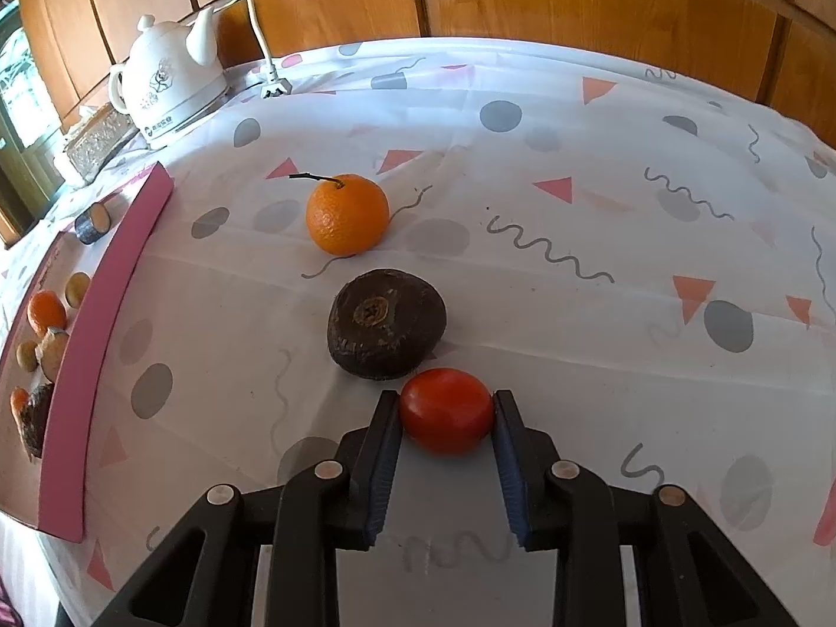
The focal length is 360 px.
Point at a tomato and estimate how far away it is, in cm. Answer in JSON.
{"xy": [446, 410], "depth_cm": 10.4}
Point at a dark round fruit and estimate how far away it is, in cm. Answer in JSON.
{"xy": [386, 332], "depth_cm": 12.2}
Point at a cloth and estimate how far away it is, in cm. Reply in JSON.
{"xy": [630, 187], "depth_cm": 19.2}
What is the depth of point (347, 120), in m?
0.253
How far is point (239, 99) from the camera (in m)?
0.366
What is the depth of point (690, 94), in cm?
24.9
